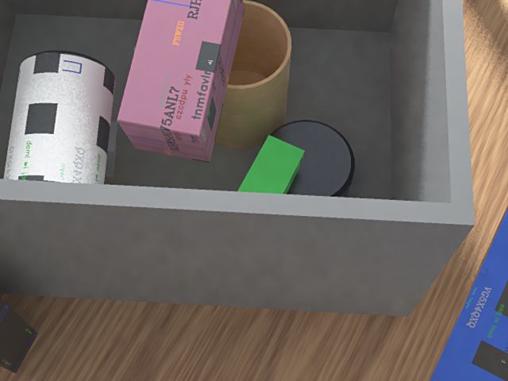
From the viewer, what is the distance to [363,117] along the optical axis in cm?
75.7

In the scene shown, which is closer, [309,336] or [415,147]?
[415,147]

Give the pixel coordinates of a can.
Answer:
(61, 119)

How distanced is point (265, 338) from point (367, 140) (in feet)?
0.688

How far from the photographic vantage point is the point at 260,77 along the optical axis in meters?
0.770

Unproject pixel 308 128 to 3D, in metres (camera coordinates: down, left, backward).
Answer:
(-0.055, -0.048, -0.713)

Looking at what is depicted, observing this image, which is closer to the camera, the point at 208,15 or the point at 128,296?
the point at 208,15

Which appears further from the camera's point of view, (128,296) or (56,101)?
(128,296)

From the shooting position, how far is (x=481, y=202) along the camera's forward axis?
0.727m

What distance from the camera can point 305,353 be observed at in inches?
26.46

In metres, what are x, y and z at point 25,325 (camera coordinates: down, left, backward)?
(0.107, 0.183, -0.640)

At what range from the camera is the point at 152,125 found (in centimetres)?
56.1

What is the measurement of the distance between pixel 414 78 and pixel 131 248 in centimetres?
26.2

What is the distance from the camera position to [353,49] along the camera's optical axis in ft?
2.583

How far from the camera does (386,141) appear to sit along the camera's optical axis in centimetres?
74.7

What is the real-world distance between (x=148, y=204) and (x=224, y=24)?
0.531ft

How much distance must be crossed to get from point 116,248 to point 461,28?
0.280 metres

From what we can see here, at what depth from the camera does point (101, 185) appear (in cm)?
49.2
